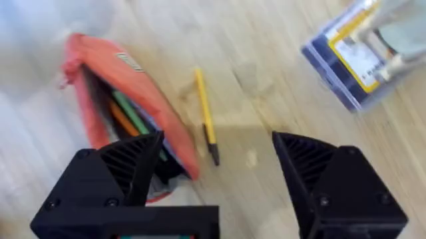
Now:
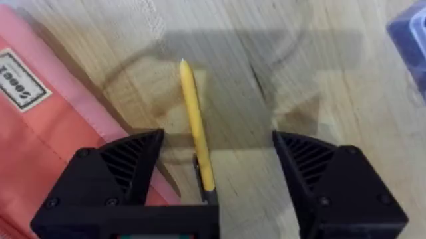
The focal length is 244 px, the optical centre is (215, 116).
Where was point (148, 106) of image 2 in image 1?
[177, 93]
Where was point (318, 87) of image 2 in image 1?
[270, 81]
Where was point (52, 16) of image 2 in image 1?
[129, 48]
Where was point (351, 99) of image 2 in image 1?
[289, 87]
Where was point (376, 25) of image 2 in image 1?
[294, 49]
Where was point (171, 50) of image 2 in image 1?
[190, 63]
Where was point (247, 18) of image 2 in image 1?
[229, 47]
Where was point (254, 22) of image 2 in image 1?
[232, 49]
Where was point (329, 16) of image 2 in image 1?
[270, 45]
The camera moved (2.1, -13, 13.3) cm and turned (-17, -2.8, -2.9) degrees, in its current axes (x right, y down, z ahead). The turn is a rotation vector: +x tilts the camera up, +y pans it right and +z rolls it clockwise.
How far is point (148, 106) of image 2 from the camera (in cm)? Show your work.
Same point in image 1: (177, 93)
Lens distortion: small
With the camera's turn undone = (177, 93) rotated by (17, 2.8, 2.9) degrees = (190, 14)
Disparity in y = 14 - 106 = -92 px
Pixels from centre = 14 - 116 = -102 px
Depth = (focal length * move down - pixels from centre * move ahead) / disparity = (244 * (-13) - (-102) * 13.3) / (-92) = (-3172 - (-1356.6)) / (-92) = -1815.4 / (-92) = 19.7 cm
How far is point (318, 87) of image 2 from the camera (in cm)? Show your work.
Same point in image 1: (270, 81)
Lens distortion: small
With the camera's turn undone = (270, 81) rotated by (17, 2.8, 2.9) degrees = (292, 4)
Disparity in y = 4 - 87 = -83 px
Pixels from centre = 4 - 116 = -112 px
Depth = (focal length * move down - pixels from centre * move ahead) / disparity = (244 * (-13) - (-112) * 13.3) / (-83) = (-3172 - (-1489.6)) / (-83) = -1682.4 / (-83) = 20.3 cm
